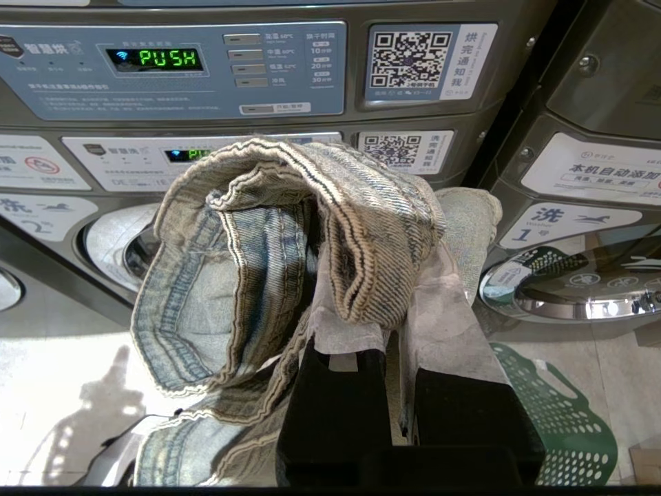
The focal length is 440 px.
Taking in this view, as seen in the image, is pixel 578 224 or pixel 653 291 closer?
pixel 578 224

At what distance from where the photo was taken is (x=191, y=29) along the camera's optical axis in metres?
0.330

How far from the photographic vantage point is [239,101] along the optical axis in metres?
0.403

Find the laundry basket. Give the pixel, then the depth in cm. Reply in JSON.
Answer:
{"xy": [555, 421], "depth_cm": 112.7}

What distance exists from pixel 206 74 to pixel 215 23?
0.053 m

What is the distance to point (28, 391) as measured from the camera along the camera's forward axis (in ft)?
4.266

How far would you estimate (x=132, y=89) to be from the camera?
38.6 cm

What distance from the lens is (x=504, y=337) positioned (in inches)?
49.77

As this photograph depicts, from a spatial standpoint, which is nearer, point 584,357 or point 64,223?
point 64,223

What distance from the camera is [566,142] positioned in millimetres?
462

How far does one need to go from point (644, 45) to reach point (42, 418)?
154.7cm

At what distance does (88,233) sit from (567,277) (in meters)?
0.821

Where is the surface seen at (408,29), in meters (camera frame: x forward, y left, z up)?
(0.341, -0.060, 0.167)

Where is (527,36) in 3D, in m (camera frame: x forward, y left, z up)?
(0.367, -0.164, 0.176)

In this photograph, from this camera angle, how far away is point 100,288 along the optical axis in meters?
1.073

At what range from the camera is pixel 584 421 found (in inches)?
40.25

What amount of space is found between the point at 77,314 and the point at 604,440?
128.7 centimetres

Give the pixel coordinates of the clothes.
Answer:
[288,235]
